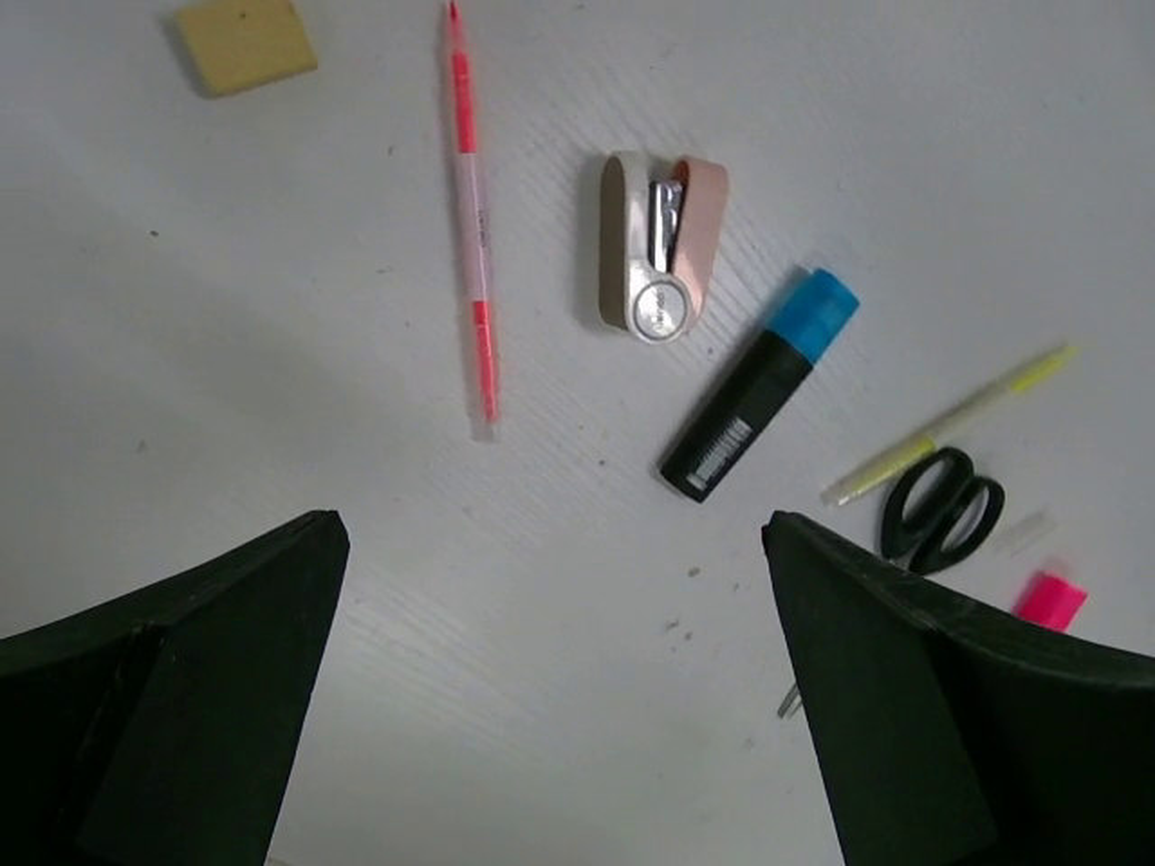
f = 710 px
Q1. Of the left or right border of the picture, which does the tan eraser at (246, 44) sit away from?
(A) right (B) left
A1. A

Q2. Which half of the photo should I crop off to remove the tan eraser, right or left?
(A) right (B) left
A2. B

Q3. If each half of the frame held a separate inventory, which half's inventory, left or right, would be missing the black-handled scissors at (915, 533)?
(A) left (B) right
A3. A

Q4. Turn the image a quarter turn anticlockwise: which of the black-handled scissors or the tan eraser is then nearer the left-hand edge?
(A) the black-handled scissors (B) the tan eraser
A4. B

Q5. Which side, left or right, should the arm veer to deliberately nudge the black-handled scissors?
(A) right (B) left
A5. A

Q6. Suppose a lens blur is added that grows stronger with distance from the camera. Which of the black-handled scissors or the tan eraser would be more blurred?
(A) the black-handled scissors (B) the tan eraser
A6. A

